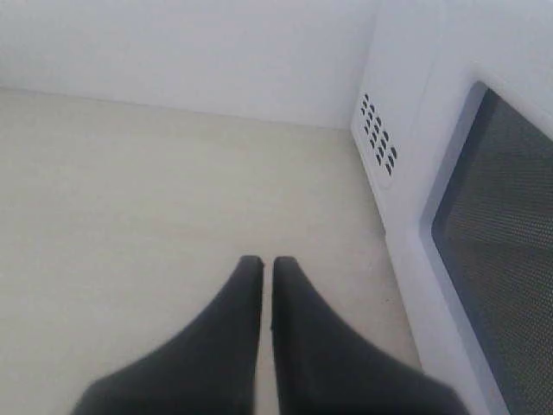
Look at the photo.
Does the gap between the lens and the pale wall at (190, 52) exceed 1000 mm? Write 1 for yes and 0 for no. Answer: 0
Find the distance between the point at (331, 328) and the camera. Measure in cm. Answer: 7.6 cm
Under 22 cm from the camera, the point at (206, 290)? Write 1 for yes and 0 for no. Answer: 0
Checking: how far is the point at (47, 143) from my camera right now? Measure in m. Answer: 0.548 m
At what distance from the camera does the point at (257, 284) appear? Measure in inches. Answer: 3.9 in
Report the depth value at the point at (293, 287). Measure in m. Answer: 0.094 m
